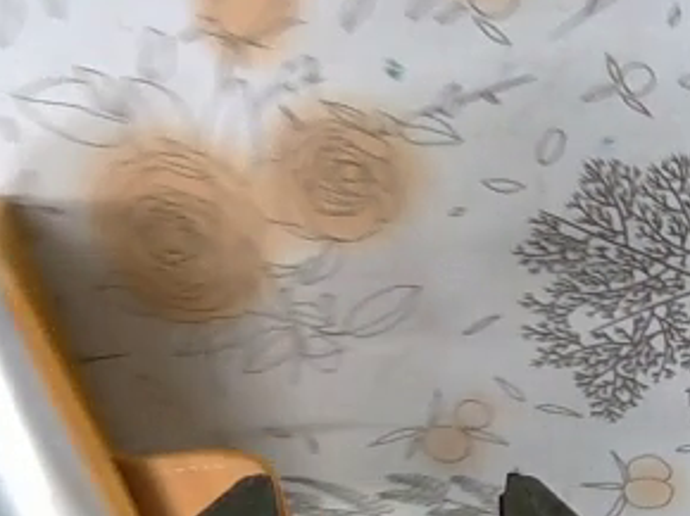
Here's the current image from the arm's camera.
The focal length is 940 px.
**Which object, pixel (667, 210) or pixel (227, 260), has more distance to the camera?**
pixel (227, 260)

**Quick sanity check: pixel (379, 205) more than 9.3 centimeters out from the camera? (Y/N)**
Y

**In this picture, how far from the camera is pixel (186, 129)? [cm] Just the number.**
20.4

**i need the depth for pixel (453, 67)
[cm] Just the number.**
18.2

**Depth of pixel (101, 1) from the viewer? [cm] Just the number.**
19.8

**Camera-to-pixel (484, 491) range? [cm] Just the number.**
21.9

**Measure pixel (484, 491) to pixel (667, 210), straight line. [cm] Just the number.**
8.1

